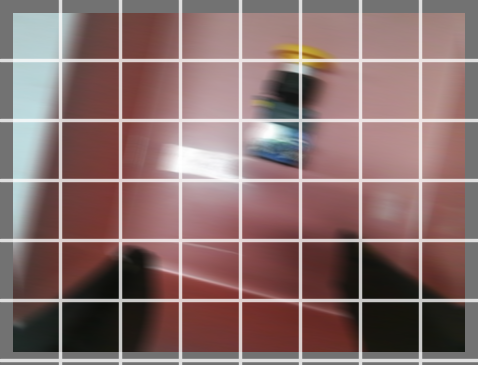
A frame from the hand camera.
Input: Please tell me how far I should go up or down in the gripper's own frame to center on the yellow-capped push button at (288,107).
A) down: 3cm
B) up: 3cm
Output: B) up: 3cm
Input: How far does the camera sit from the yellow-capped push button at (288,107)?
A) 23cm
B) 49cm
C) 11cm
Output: A) 23cm
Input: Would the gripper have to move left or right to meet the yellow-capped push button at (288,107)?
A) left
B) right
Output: B) right
